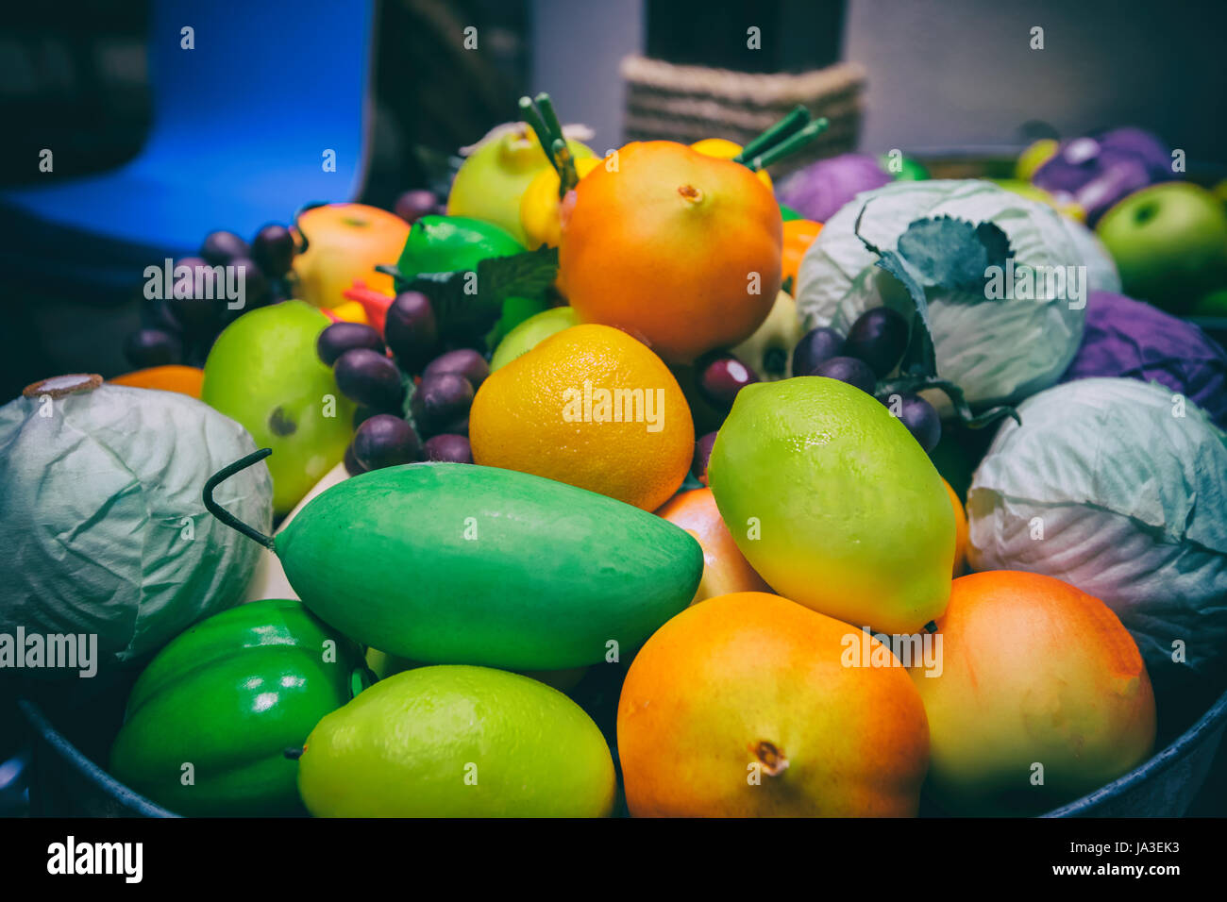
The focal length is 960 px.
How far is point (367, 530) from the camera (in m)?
0.297
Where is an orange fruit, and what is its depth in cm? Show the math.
Position in the image: (767, 717)
Endpoints: (620, 702), (927, 734)
Apparent span = sqrt((927 - 620)**2 + (734 - 702)**2) = 309 px
Real span ~ 8.8 cm
Depth = focal length * real span / apparent span = 960 * 8.8 / 309 = 27.3 cm
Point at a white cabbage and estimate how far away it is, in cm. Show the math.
Position in the image: (961, 317)
Endpoints: (811, 245), (1084, 317)
Apparent span = sqrt((1084 - 811)**2 + (317 - 245)**2) = 282 px
Real span ~ 11.7 cm
Depth = focal length * real span / apparent span = 960 * 11.7 / 282 = 39.8 cm
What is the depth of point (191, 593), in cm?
33.2
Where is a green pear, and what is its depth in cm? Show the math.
Position in the image: (281, 394)
Endpoints: (252, 310), (313, 485)
Apparent span = sqrt((313 - 252)**2 + (485 - 310)**2) = 185 px
Real span ~ 7.8 cm
Depth = focal length * real span / apparent span = 960 * 7.8 / 185 = 40.5 cm
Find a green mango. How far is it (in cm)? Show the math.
Position in the image: (487, 566)
Endpoints: (274, 547), (697, 584)
Apparent span = sqrt((697 - 274)**2 + (584 - 547)**2) = 425 px
Real span ~ 13.1 cm
Depth = focal length * real span / apparent span = 960 * 13.1 / 425 = 29.6 cm
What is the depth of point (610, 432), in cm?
33.5
